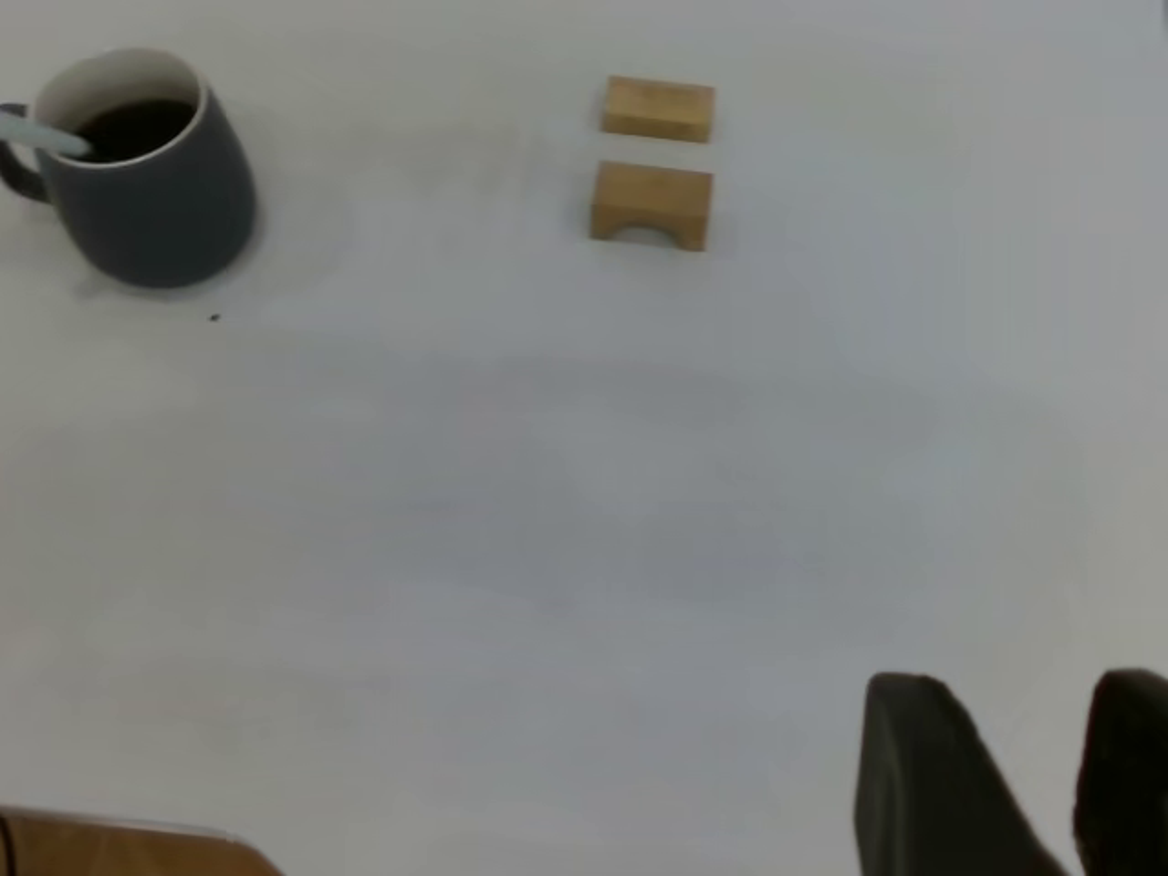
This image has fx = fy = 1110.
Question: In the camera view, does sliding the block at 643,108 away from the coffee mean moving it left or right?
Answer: right

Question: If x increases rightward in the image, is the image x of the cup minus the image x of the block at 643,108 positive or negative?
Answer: negative

